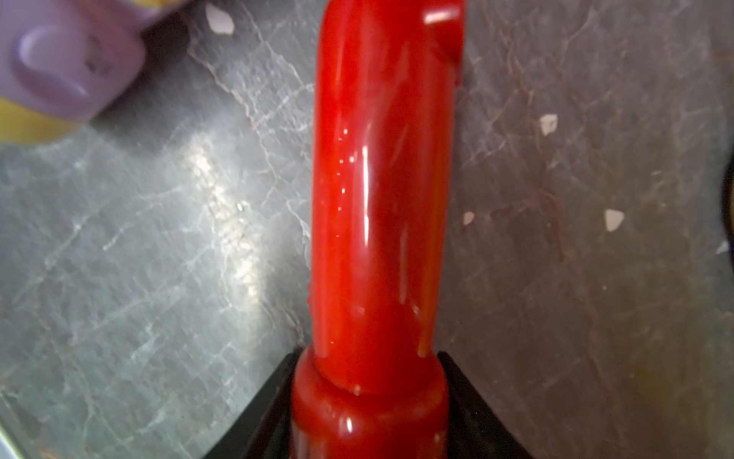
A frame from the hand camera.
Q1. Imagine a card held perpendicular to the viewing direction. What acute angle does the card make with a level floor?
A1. 14 deg

